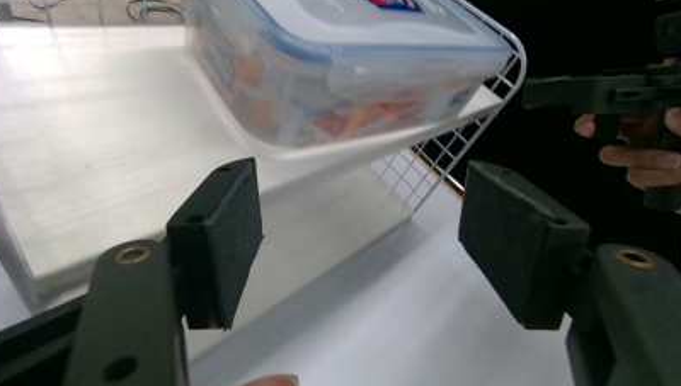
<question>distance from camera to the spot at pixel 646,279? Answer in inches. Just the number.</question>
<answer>2.6</answer>
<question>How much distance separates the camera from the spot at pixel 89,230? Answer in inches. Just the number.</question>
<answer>5.3</answer>
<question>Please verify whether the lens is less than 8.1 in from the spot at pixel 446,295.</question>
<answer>No.</answer>
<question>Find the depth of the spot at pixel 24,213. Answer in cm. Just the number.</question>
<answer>13.3</answer>
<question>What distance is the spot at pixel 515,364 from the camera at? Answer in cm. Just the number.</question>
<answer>42.1</answer>
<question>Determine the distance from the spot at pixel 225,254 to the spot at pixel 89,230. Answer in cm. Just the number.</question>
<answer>8.5</answer>
